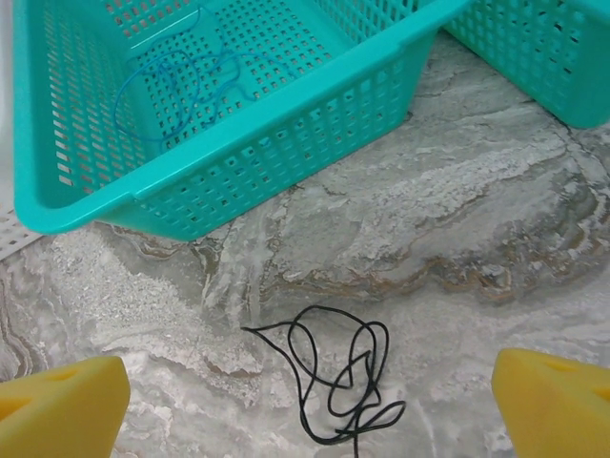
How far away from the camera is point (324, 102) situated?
0.644 feet

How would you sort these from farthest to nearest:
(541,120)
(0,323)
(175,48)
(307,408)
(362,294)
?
(175,48) → (0,323) → (541,120) → (362,294) → (307,408)

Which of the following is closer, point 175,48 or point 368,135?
point 368,135

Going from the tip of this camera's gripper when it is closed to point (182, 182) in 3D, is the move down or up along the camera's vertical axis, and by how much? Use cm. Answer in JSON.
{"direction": "up", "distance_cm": 6.0}

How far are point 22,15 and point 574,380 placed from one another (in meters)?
0.398

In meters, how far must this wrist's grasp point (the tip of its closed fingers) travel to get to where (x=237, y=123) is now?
0.118

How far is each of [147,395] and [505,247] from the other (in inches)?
9.34

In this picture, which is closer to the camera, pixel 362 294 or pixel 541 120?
pixel 362 294

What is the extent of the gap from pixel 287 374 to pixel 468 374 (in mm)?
99

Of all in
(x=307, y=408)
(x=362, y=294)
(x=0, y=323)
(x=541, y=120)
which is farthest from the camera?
(x=0, y=323)

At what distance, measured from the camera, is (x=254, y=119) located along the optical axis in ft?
0.551

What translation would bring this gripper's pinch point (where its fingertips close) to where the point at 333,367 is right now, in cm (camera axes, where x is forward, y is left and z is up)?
(11.8, -1.4, -4.3)

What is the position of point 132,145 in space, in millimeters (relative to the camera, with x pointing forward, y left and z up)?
(306, 144, 69)

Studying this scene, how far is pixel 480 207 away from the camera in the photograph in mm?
231

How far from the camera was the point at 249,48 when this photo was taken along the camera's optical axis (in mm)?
362

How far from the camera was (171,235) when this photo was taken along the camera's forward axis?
0.248 m

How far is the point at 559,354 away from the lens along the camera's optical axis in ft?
0.608

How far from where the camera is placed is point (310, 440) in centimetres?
19.8

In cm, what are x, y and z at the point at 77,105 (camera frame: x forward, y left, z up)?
(27.0, 16.7, 9.1)

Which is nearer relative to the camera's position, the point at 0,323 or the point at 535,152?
the point at 535,152

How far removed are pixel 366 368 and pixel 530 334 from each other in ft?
0.288

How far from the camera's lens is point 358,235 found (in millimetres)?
245

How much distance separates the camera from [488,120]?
258 millimetres

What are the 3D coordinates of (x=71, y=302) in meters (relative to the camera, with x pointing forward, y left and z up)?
(0.283, 0.181, -0.056)

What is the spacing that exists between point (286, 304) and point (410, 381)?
8.5 cm

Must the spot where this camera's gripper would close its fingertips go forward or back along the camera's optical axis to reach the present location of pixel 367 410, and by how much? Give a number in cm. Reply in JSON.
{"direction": "forward", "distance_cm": 10.4}

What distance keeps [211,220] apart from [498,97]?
22.1 centimetres
